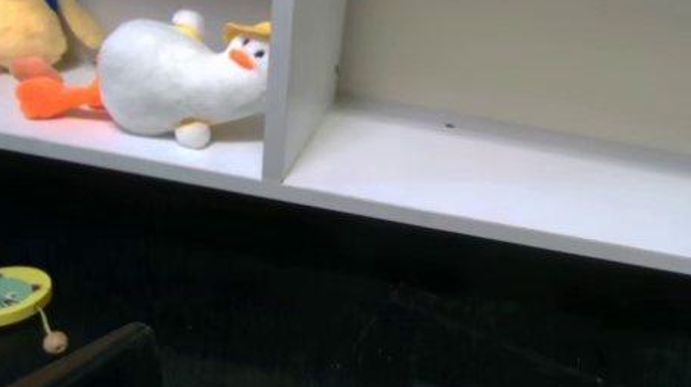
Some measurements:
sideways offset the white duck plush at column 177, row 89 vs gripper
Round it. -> Close to 0.14 m left.
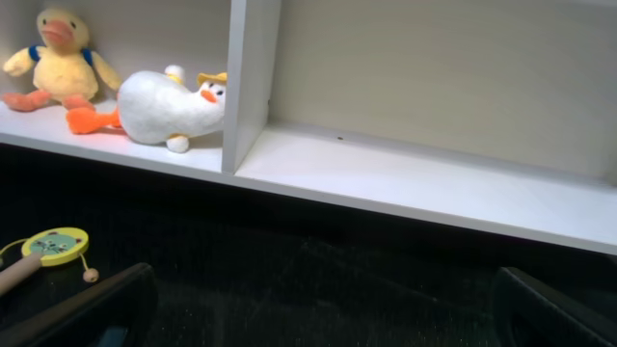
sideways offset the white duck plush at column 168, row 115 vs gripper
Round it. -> Close to 0.14 m left.
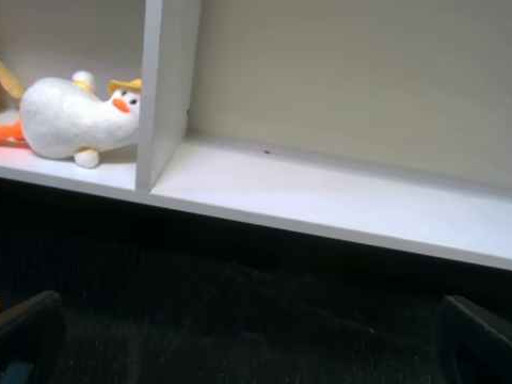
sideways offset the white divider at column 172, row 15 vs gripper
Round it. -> Close to 0.05 m left.
